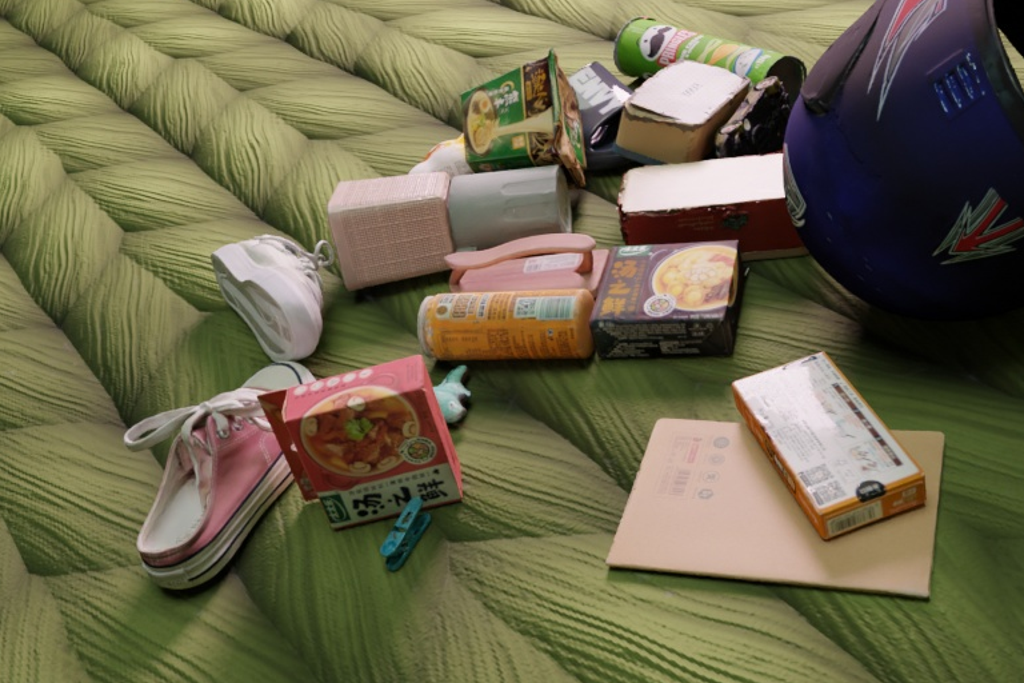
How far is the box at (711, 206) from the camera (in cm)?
110.2
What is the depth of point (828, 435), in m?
0.834
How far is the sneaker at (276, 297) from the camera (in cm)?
114.5
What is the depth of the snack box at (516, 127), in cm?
122.1
